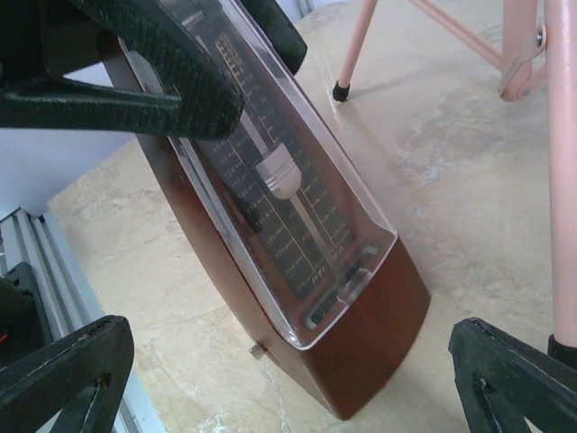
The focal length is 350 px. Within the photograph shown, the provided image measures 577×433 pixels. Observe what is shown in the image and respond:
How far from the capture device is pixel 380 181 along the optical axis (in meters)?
0.311

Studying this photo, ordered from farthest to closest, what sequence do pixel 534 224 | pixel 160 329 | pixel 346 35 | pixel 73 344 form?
pixel 346 35 → pixel 160 329 → pixel 534 224 → pixel 73 344

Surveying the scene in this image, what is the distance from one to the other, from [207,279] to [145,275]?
77mm

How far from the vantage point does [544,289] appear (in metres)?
0.197

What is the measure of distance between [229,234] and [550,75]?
0.147 metres

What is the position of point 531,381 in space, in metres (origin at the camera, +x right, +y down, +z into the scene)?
(0.045, 0.031, 0.065)

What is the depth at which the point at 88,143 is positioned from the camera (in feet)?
2.072

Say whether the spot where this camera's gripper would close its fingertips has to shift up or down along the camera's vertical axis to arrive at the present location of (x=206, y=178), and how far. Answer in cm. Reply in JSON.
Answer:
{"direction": "up", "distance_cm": 4.8}

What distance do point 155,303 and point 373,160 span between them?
238 millimetres

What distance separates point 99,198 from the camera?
507 mm

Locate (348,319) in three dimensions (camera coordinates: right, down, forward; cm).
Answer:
(2.8, 5.0, 16.8)

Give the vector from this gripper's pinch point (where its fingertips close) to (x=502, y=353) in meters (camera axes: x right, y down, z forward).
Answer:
(0.044, -0.004, -0.023)

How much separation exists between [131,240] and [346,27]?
1.696 feet

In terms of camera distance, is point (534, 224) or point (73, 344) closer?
point (73, 344)

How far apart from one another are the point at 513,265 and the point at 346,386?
0.127 metres

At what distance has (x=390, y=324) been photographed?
7.38 inches

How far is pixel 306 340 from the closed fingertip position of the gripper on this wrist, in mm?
68

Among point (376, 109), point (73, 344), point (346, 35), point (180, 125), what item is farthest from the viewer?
point (346, 35)

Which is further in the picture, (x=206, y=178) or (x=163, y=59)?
(x=206, y=178)

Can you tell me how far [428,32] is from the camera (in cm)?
49.1

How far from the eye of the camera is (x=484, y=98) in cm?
34.0

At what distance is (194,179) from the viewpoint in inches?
5.60

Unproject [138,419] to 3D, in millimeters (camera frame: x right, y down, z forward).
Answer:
(-101, 138, 235)

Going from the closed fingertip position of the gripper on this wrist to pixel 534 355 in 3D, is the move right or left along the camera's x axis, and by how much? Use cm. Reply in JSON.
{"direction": "right", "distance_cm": 4.8}

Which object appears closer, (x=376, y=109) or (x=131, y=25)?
(x=131, y=25)

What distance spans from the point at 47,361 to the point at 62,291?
38.5 centimetres

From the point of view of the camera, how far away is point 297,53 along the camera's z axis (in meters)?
0.148
